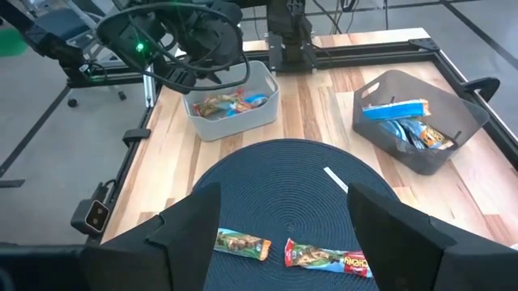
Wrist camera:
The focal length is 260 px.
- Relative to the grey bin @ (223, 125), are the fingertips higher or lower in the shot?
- The fingertips are lower in the shot.
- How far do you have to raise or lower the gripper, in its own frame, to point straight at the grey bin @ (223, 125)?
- The gripper should go 0.09 metres down.
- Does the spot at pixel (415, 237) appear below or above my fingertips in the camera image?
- In the camera image, the spot at pixel (415, 237) is below the fingertips.
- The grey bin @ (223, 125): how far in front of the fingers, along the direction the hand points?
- 0.43 metres more.
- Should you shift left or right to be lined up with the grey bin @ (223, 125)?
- Easy: left.
